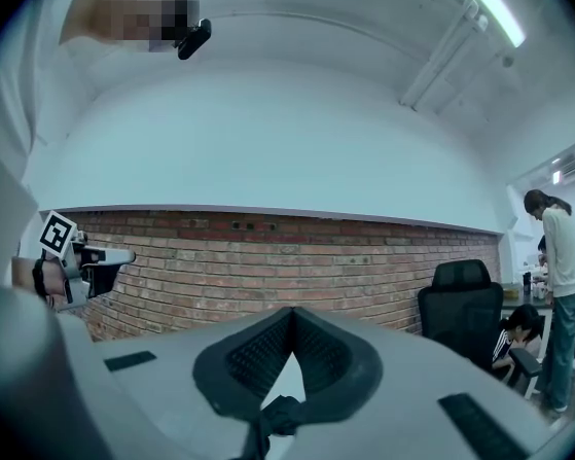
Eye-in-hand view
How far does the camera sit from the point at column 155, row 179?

about 67.3 cm

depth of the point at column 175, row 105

about 80.1 cm

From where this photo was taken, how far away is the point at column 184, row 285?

about 68.5 cm

